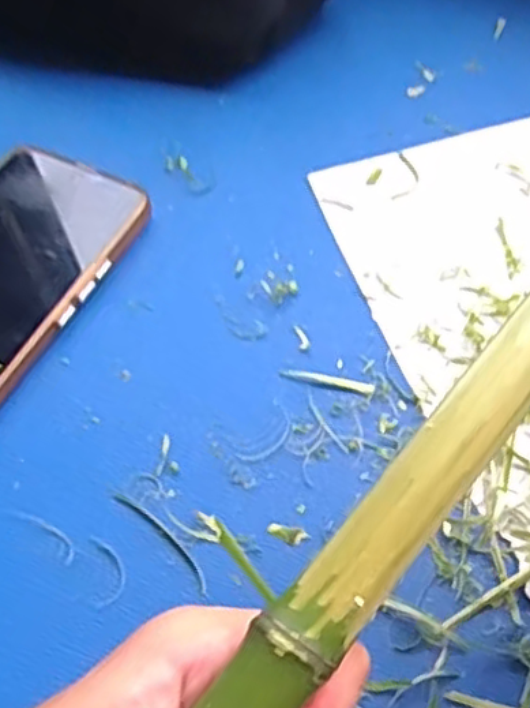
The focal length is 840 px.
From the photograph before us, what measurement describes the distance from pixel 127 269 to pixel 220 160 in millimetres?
80

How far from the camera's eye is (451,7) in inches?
19.10

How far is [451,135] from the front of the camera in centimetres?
42.9

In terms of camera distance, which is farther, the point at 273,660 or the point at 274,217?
the point at 274,217

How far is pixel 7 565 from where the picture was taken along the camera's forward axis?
0.311 m

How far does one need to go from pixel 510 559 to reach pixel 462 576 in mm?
19

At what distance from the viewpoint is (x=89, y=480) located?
12.88 inches

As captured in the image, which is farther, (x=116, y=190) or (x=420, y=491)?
(x=116, y=190)

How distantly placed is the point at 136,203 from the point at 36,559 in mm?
166

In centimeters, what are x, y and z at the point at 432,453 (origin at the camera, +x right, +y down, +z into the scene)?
(4.5, 2.7, 21.7)

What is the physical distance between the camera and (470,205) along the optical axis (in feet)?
1.294

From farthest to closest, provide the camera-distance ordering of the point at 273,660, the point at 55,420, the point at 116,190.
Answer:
the point at 116,190
the point at 55,420
the point at 273,660

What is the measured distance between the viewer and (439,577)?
29.4cm

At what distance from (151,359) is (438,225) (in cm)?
14.6

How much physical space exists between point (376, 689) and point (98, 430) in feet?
0.490

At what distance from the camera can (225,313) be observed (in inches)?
14.56

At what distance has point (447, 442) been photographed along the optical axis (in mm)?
217

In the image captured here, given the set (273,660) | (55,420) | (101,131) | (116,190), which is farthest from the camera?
(101,131)

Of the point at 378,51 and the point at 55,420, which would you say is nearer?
the point at 55,420

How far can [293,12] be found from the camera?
441 millimetres

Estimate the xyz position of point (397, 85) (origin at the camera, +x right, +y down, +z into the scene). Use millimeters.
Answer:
(71, -140, 453)

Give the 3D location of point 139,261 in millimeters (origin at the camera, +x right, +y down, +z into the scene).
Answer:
(-55, -40, 391)

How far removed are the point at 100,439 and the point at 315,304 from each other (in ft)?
0.356
